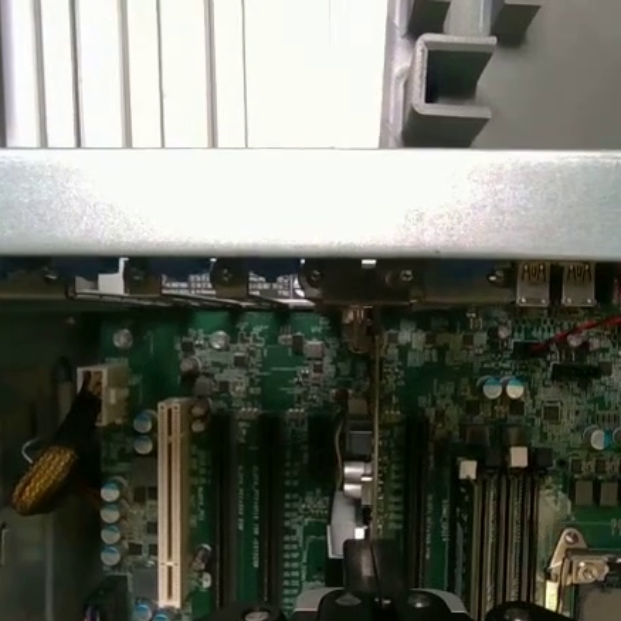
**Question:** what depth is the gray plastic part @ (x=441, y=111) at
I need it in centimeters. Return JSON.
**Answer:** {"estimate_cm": 21.1}

